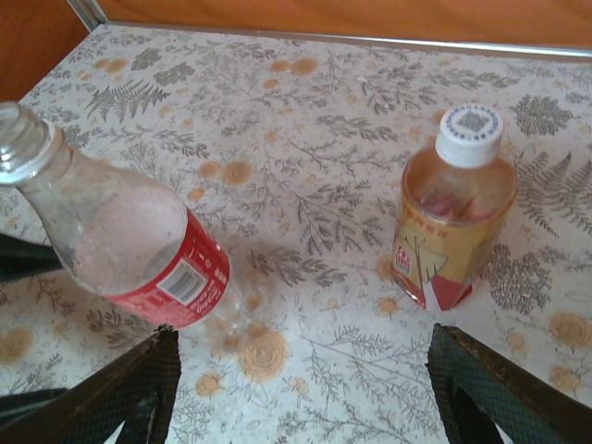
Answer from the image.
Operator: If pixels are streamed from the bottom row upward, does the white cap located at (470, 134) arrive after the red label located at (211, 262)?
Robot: Yes
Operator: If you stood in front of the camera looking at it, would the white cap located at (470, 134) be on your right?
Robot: No
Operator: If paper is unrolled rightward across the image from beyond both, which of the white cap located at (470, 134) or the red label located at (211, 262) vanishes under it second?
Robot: The white cap
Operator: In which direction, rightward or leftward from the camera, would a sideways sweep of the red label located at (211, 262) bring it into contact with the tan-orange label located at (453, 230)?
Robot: Rightward
